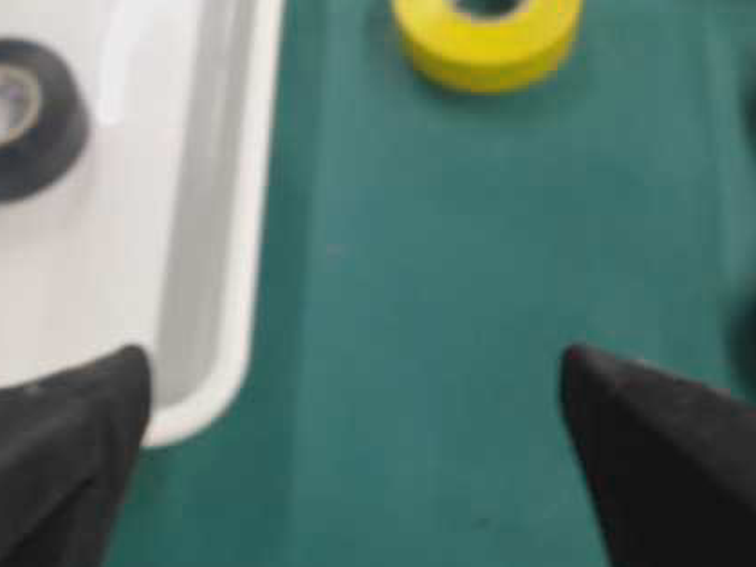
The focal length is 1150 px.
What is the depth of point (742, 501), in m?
0.10
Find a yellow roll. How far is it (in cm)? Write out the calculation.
Location: (502, 46)
Opposite edges: (394, 4), (581, 4)
Apparent span = 581 - 394 = 187 px
True span ≈ 7.4 cm
Depth = focal length * true span / apparent span = 1150 * 7.4 / 187 = 45.5 cm
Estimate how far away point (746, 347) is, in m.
0.41
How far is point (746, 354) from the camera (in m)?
0.41
